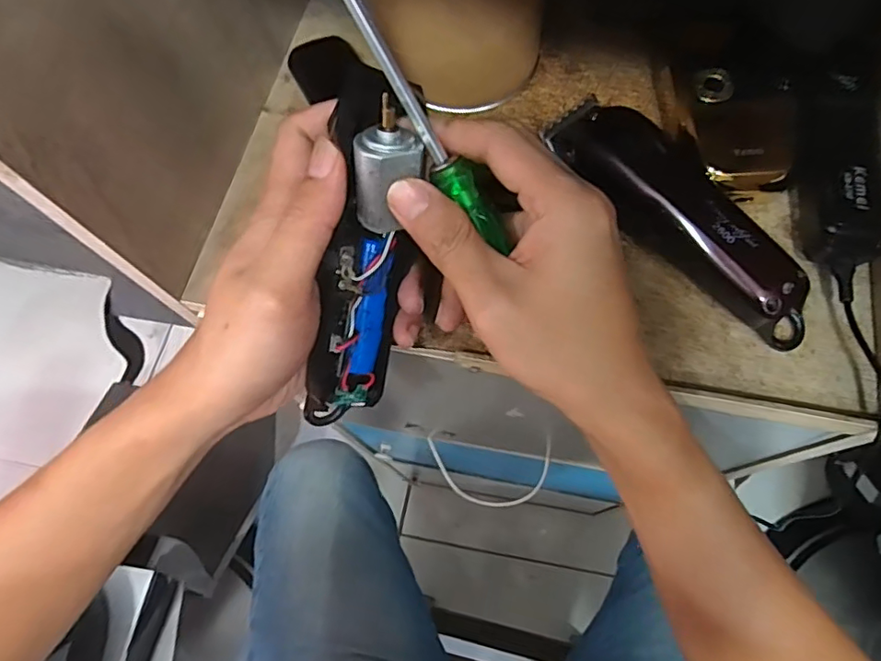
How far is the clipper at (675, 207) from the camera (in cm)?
30.7
